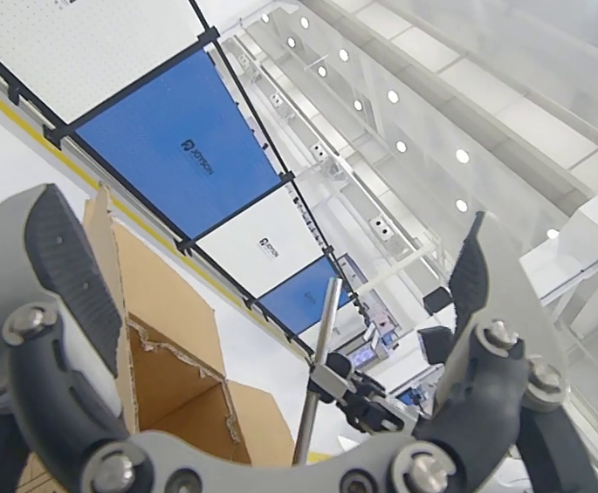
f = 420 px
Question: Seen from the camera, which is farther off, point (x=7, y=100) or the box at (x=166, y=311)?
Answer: Of point (x=7, y=100) and the box at (x=166, y=311), the camera is farther from point (x=7, y=100).

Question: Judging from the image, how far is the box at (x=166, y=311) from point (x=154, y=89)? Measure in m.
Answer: The vector from the box at (x=166, y=311) to point (x=154, y=89) has a length of 2.3 m.

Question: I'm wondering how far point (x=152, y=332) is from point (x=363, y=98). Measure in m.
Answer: Point (x=363, y=98) and point (x=152, y=332) sit about 11.7 m from each other.

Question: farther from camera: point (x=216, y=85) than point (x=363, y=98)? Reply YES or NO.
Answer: NO.

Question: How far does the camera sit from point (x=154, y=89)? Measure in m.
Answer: The camera depth at point (x=154, y=89) is 2.4 m.

